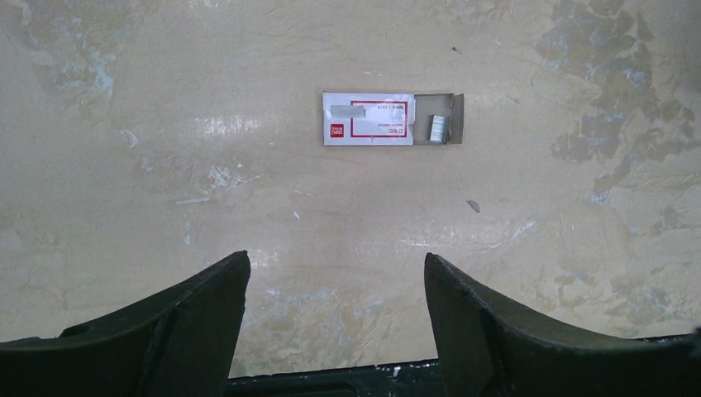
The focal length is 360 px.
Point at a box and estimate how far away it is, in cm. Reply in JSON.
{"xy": [375, 119], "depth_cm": 26.6}
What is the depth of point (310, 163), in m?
0.281
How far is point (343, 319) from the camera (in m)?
0.309
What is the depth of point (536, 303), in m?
0.321
